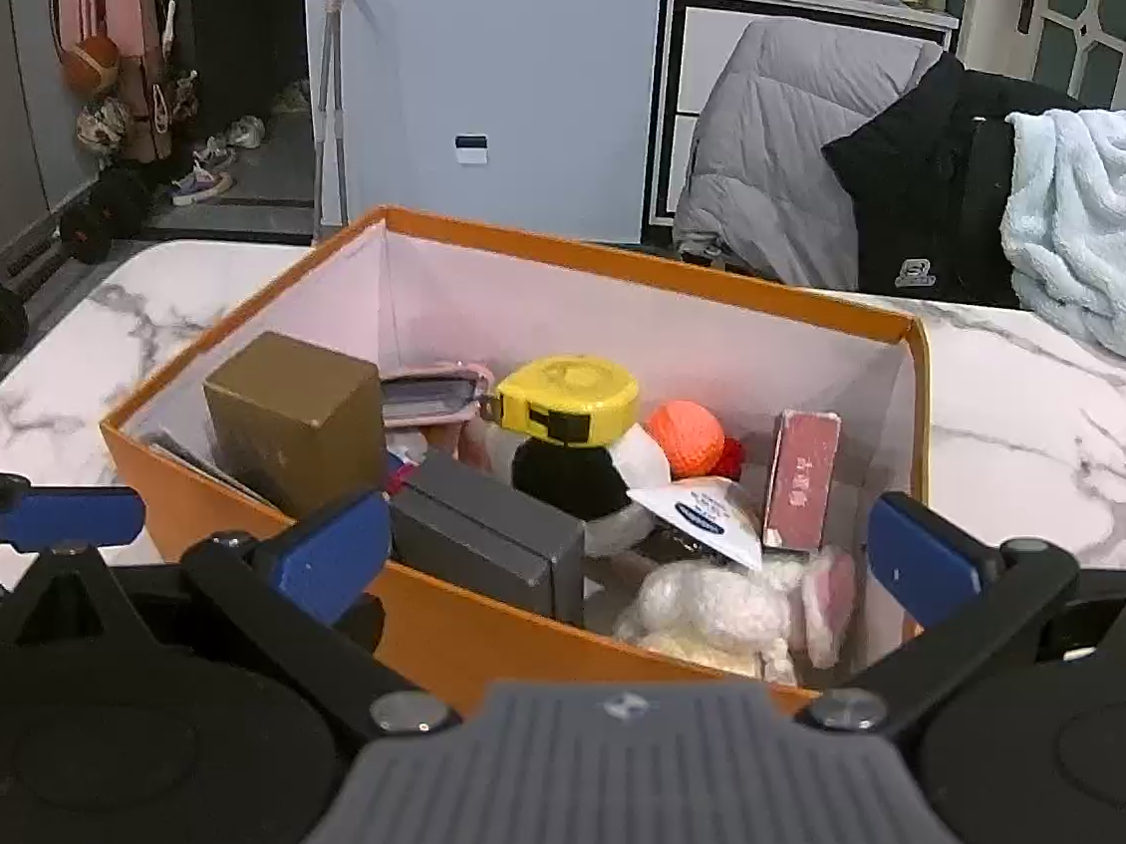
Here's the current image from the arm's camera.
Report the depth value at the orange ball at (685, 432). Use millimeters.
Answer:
366 mm
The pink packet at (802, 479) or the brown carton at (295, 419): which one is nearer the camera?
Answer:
The brown carton
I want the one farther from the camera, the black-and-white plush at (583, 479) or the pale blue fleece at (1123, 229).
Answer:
The pale blue fleece
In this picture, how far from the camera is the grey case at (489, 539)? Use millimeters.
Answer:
264 mm
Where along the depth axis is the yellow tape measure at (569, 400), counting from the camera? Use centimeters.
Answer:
28.7 cm
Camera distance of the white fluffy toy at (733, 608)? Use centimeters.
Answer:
24.0 cm
